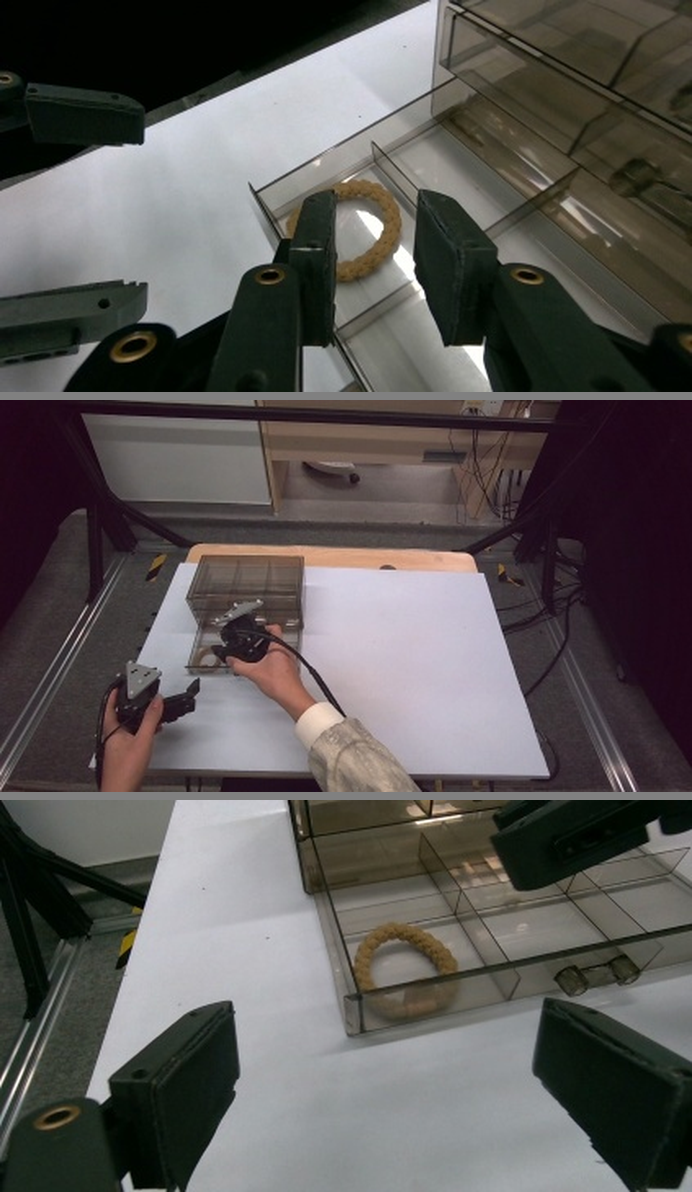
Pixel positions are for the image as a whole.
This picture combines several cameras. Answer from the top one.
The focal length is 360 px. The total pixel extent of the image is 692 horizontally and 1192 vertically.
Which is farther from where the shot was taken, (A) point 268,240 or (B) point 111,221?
(B) point 111,221

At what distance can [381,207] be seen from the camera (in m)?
0.173

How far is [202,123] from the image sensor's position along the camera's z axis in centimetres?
24.5

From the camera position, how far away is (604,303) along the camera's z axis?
14.4 centimetres

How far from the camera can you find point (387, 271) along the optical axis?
6.51 inches

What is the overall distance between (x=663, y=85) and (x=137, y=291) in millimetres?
164

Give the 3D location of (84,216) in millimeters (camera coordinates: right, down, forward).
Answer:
(-159, 13, 214)

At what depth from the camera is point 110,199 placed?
0.218 metres

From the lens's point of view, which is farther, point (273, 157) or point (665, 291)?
point (273, 157)

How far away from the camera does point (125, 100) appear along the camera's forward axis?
158 millimetres

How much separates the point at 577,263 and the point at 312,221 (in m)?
0.133

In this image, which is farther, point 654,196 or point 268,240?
point 268,240

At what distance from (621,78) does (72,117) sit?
0.205 meters

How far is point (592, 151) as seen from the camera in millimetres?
129

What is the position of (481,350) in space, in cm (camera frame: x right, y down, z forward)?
(5.4, 6.2, 14.0)

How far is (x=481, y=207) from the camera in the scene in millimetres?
177

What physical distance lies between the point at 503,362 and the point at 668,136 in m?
0.091
